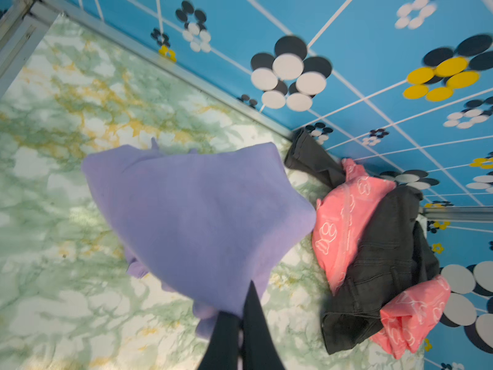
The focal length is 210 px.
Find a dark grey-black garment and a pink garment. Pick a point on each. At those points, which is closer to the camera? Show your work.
Dark grey-black garment: at (307, 157), depth ~ 49.9 cm
Pink garment: at (412, 314), depth ~ 39.0 cm
Compare the depths: 39.0 < 49.9
Answer: pink garment
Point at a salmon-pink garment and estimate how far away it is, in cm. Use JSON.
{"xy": [346, 208], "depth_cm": 48.0}
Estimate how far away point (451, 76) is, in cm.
31.4
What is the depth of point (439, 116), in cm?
38.5
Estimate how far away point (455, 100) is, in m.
0.346
